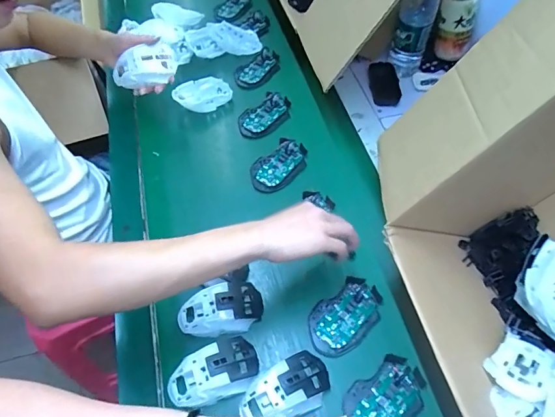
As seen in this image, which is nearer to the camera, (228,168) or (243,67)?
(228,168)

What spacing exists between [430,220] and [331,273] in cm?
16.1

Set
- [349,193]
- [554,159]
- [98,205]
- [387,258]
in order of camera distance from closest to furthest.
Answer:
[554,159] < [387,258] < [349,193] < [98,205]

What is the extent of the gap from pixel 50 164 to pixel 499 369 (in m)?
0.69

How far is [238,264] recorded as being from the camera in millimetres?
461

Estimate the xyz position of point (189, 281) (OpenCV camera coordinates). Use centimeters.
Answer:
(-9.5, 8.0, 44.4)

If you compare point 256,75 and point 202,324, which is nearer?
point 202,324

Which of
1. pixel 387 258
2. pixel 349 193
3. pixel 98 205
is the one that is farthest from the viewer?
pixel 98 205

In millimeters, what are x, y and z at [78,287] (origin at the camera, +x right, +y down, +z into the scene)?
(-199, 79, 409)

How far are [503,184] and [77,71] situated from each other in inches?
32.22

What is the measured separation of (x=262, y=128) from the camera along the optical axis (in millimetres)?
778

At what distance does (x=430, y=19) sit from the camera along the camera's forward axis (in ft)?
2.48

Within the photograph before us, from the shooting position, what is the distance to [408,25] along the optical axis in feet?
2.59

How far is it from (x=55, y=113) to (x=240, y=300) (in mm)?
577

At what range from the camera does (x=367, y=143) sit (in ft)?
2.47

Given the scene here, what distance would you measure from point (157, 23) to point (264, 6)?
9.94 inches

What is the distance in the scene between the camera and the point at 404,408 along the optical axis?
1.643 ft

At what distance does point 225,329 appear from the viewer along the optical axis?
0.55 meters

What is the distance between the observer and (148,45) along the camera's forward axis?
0.71 m

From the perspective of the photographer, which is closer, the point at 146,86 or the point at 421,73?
the point at 146,86

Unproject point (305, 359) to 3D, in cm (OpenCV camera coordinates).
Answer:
(3.5, 19.4, 52.4)

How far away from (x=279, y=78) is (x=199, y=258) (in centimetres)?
53.8

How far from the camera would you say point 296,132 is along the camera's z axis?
75.5 centimetres
